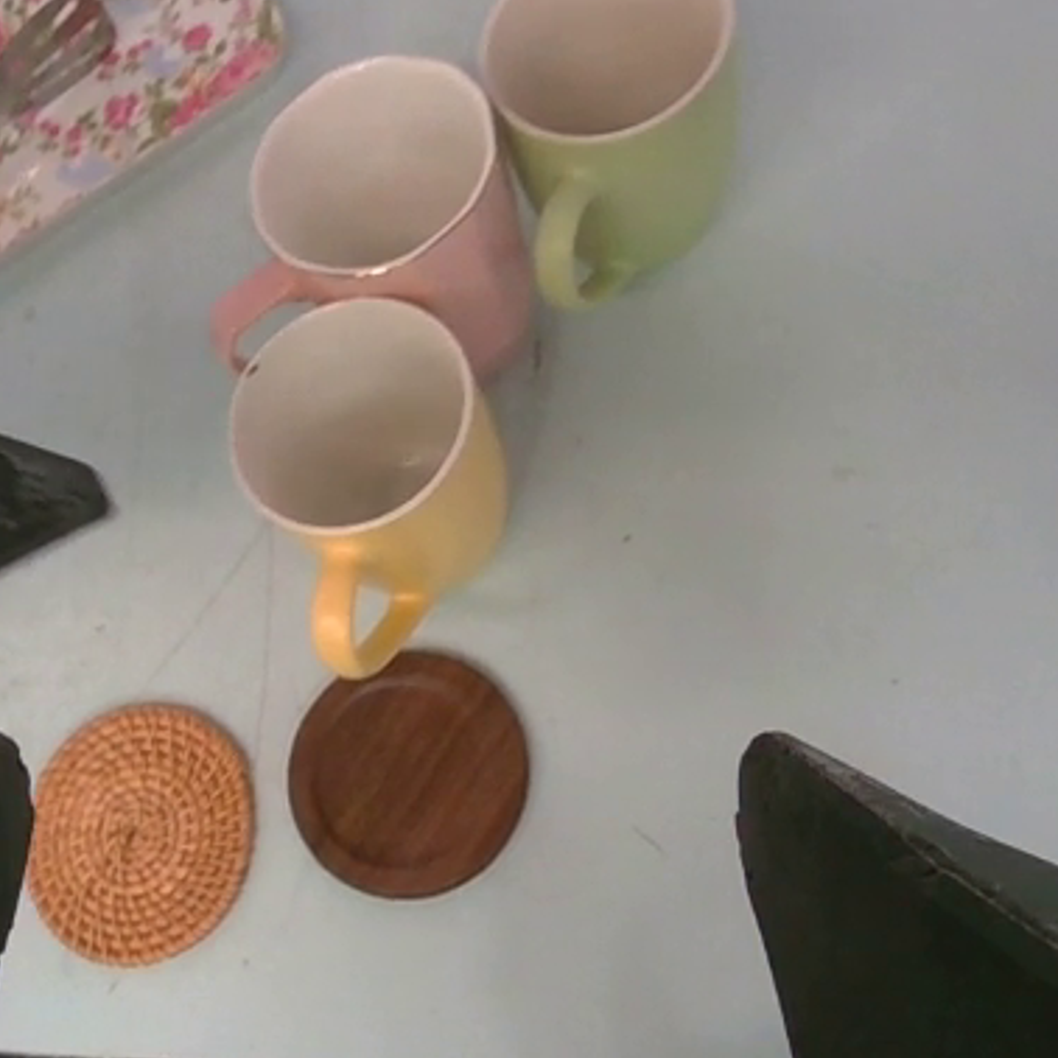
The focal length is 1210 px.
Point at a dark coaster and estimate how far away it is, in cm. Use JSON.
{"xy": [412, 773], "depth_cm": 43.7}
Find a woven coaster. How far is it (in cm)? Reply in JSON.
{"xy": [144, 832], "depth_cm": 46.1}
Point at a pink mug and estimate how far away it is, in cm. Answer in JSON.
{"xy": [373, 169], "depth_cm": 41.8}
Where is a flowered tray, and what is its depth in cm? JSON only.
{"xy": [180, 57], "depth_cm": 56.9}
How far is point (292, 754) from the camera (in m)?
0.454
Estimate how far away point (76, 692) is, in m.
0.493
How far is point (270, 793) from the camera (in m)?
0.457
